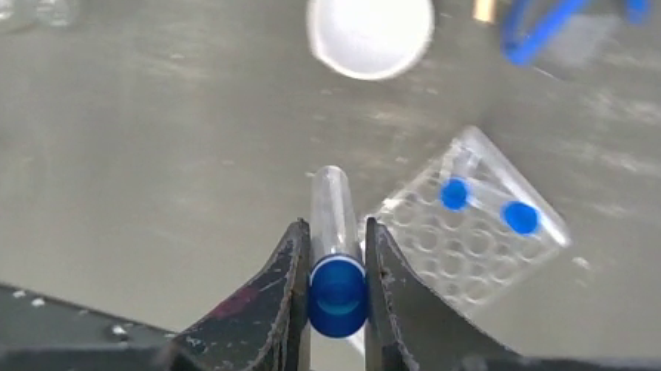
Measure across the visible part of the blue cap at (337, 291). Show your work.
Real size ≈ 1.6 cm
Edge pixels: (337, 256), (337, 337)
Size in pixels = 337 − 256 = 81 px
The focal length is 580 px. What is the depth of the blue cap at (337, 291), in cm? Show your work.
Depth = focal length × real size ÷ size in pixels = 580 × 1.6 ÷ 81 = 11.5 cm
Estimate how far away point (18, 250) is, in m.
0.42
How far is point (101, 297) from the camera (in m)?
0.41
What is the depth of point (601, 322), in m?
0.34
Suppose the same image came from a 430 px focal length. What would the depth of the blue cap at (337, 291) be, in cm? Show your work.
Depth = focal length × real size ÷ size in pixels = 430 × 1.6 ÷ 81 = 8.5 cm
